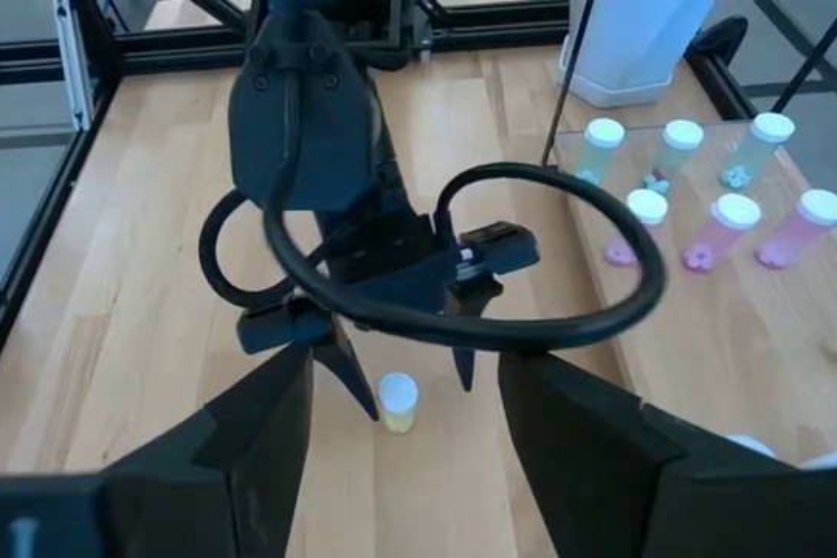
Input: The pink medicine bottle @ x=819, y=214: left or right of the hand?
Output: right
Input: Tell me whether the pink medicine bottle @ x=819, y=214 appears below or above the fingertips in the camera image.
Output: above
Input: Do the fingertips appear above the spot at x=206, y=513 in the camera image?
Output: yes
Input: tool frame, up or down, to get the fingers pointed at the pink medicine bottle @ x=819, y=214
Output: down
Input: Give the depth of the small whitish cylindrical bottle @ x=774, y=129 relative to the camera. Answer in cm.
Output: around 37.6 centimetres
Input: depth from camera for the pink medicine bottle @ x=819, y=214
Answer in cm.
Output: around 32.8 centimetres
